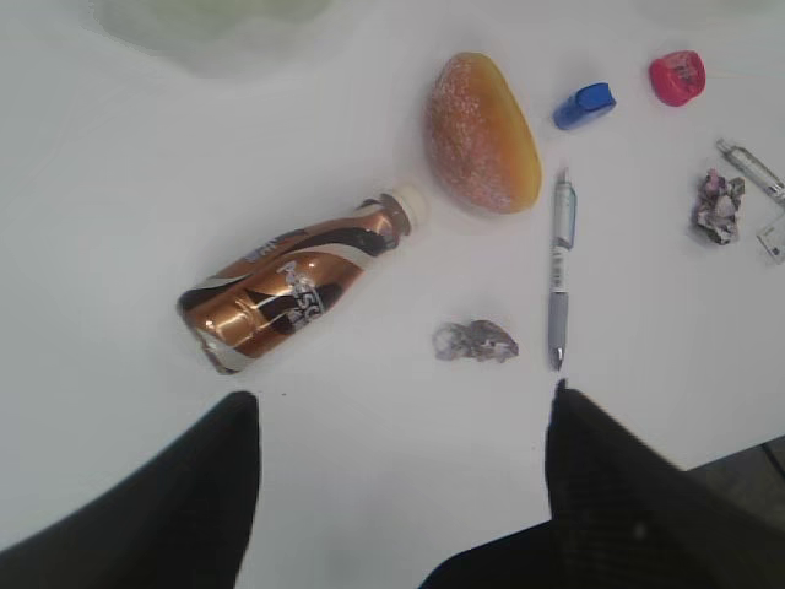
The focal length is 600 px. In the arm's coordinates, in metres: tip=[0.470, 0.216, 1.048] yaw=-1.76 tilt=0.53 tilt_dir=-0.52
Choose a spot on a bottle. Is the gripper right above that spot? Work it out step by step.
Bottle: pixel (249, 307)
Spot straight below the gripper: (314, 378)
Gap right in the image ≈ -0.041 m
Gap up in the image ≈ 0.042 m
Image right, in the arm's axes = (cos(yaw), sin(yaw)) = (cos(-1.76), sin(-1.76)) = (-0.188, -0.982)
Image up, in the arm's axes = (-sin(yaw), cos(yaw)) = (0.982, -0.188)
Move = gap right × image right + gap up × image up = -0.041 × (-0.188, -0.982) + 0.042 × (0.982, -0.188) = (0.049, 0.032) m
New position = tip + move = (0.470, 0.216) + (0.049, 0.032) = (0.519, 0.248) m
Length of the move = √(0.049² + 0.032²) = 0.059 m
Lined up (within 0.02 m)? 0.059 ≥ 0.02, so no
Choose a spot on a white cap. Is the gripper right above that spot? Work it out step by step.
White cap: pixel (415, 207)
Spot straight below the gripper: (314, 378)
Gap right in the image ≈ 0.060 m
Gap up in the image ≈ 0.111 m
Image right, in the arm's axes = (cos(yaw), sin(yaw)) = (cos(-1.76), sin(-1.76)) = (-0.188, -0.982)
Image up, in the arm's axes = (-sin(yaw), cos(yaw)) = (0.982, -0.188)
Move = gap right × image right + gap up × image up = 0.060 × (-0.188, -0.982) + 0.111 × (0.982, -0.188) = (0.098, -0.080) m
New position = tip + move = (0.470, 0.216) + (0.098, -0.080) = (0.568, 0.136) m
Length of the move = √(0.098² + (-0.080)²) = 0.127 m
Lined up (within 0.02 m)? 0.127 ≥ 0.02, so no
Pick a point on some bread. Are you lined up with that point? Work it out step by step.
Bread: pixel (483, 156)
Spot straight below the gripper: (314, 378)
Gap right in the image ≈ 0.100 m
Gap up in the image ≈ 0.142 m
Image right, in the arm's axes = (cos(yaw), sin(yaw)) = (cos(-1.76), sin(-1.76)) = (-0.188, -0.982)
Image up, in the arm's axes = (-sin(yaw), cos(yaw)) = (0.982, -0.188)
Move = gap right × image right + gap up × image up = 0.100 × (-0.188, -0.982) + 0.142 × (0.982, -0.188) = (0.121, -0.125) m
New position = tip + move = (0.470, 0.216) + (0.121, -0.125) = (0.591, 0.091) m
Length of the move = √(0.121² + (-0.125)²) = 0.174 m
Lined up (within 0.02 m)? 0.174 ≥ 0.02, so no
